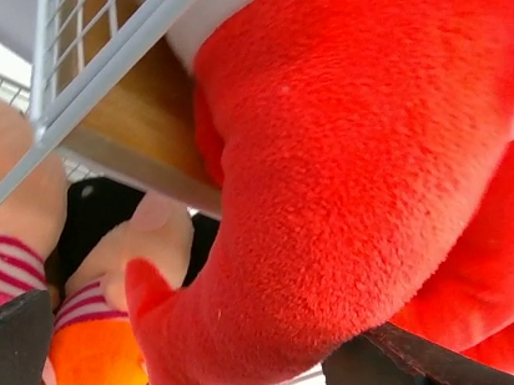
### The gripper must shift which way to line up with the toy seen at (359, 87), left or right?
right

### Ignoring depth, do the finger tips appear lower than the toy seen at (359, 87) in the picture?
yes

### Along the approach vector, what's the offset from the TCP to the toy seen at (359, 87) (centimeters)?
0.7

